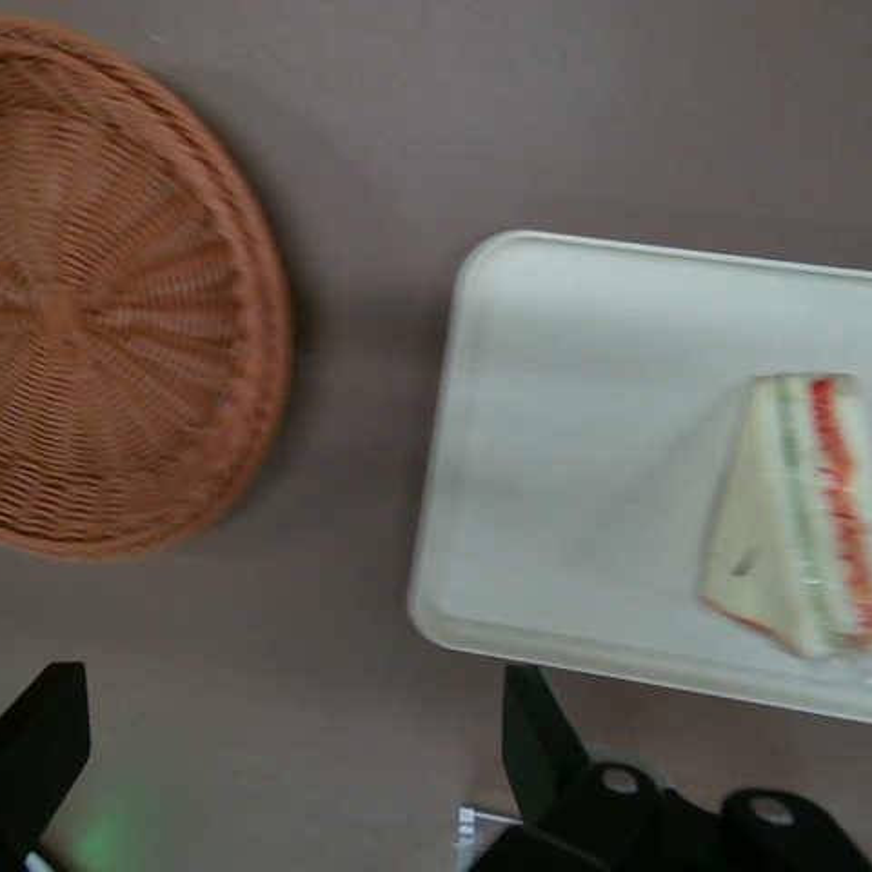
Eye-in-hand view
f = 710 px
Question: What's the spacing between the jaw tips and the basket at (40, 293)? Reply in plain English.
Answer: Something like 13.6 inches.

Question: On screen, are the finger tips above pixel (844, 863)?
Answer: Yes.

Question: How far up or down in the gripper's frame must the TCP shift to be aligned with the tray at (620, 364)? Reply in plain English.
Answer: The gripper should go 2.3 inches up.

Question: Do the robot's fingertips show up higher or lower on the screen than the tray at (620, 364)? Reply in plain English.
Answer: In the shot, the robot's fingertips appear lower than the tray at (620, 364).

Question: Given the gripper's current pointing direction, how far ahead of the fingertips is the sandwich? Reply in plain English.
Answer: 6.9 inches.

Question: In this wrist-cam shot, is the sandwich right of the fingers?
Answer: Yes.

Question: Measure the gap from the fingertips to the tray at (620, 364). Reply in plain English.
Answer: Estimated at 11.6 inches.

